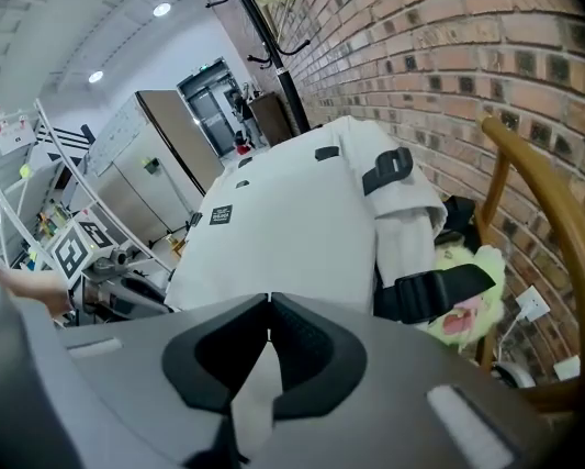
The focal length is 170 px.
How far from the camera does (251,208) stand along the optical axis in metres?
0.191

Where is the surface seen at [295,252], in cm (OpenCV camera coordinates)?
(0.3, 1.5, 13.8)

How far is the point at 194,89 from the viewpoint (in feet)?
11.132

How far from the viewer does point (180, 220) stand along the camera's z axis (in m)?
2.056

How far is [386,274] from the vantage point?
108mm

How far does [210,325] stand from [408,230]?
145 millimetres

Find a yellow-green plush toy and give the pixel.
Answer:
(485,310)

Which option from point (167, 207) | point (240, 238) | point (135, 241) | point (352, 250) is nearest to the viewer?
point (352, 250)

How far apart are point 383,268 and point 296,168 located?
0.140 meters

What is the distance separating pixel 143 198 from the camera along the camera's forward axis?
1717 millimetres

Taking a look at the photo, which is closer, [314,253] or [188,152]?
[314,253]

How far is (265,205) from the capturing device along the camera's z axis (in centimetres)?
17.6

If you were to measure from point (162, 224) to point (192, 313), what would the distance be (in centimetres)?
272.8

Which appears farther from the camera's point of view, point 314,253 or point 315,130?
point 315,130

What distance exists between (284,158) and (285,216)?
0.384ft

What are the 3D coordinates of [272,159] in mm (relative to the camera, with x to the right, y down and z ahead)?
(-30, -120, 248)

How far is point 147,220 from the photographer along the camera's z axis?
1947 mm

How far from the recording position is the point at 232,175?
32.4cm
